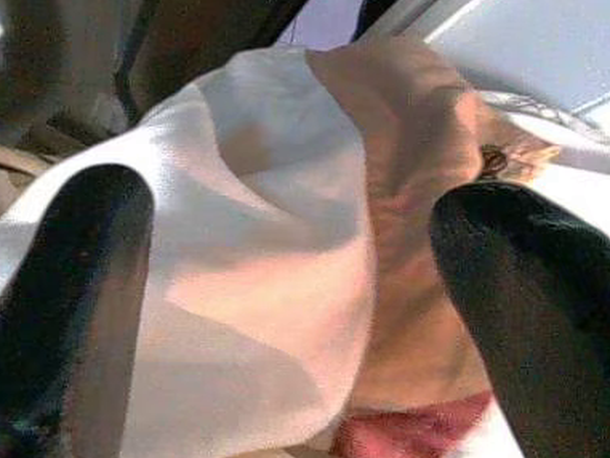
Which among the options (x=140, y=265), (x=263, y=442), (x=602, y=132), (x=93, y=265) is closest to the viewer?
(x=93, y=265)

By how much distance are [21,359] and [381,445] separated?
0.14 meters

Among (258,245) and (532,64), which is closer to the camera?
(258,245)

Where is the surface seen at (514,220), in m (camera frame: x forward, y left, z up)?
(0.089, -0.028, 0.001)

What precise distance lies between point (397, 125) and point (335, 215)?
0.06m

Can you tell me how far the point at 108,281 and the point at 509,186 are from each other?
59 millimetres

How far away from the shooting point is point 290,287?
176mm

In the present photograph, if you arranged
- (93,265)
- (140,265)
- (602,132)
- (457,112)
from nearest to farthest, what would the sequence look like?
(93,265)
(140,265)
(457,112)
(602,132)

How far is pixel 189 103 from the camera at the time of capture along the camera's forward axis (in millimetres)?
231

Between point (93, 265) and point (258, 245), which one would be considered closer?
point (93, 265)

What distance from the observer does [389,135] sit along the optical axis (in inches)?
9.15

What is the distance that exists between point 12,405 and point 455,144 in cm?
19.1

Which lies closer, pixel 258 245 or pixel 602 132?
pixel 258 245

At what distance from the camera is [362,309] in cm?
19.2

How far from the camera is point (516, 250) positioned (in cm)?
8.6

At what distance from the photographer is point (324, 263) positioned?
185 millimetres

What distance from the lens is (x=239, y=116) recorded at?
0.25m

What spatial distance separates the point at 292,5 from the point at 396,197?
15.66 inches

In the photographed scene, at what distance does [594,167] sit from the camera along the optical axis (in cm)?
26.9

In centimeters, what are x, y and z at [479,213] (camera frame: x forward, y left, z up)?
(9.5, -2.5, 0.2)

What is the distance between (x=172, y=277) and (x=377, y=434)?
7.3 centimetres

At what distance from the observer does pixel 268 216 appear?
18.8 centimetres

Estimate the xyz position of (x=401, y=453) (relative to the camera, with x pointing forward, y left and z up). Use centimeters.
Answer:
(18.6, -2.5, -6.0)
